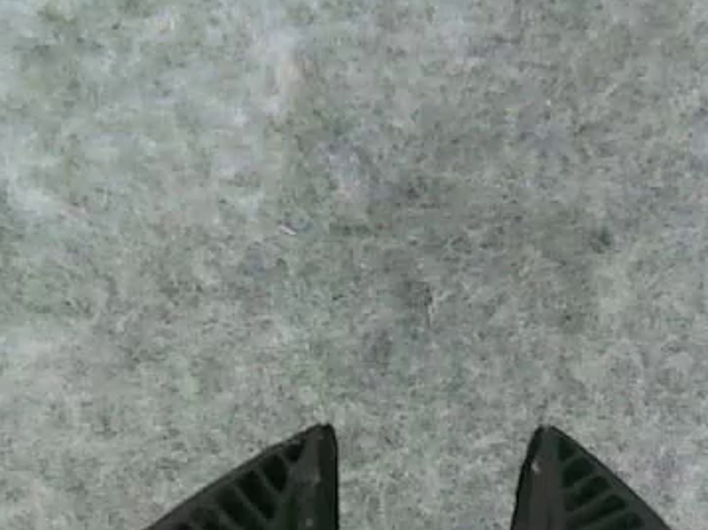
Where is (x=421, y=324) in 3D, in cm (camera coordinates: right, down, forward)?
(1.2, 1.1, 16.5)

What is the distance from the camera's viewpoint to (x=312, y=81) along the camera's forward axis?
16.4 centimetres

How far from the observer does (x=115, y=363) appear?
16.2cm

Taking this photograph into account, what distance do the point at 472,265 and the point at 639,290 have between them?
32mm

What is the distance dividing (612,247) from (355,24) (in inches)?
2.47

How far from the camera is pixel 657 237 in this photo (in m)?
0.17

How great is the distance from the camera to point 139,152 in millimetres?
163

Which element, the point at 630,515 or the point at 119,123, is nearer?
the point at 630,515

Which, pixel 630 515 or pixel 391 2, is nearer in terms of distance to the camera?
pixel 630 515

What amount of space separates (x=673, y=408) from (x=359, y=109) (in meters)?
0.08

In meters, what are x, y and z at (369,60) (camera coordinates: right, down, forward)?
(0.003, -0.037, 0.165)

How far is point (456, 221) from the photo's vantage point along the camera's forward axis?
0.17 m

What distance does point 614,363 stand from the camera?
0.17 meters

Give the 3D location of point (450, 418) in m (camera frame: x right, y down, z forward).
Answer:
(0.018, 0.029, 0.166)

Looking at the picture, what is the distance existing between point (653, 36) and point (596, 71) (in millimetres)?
12

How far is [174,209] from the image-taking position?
163 millimetres

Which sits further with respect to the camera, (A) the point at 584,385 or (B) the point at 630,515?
(A) the point at 584,385

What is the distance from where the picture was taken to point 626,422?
167 mm

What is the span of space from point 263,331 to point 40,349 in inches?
1.57

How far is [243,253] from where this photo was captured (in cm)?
16.3

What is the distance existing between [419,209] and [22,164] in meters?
0.07
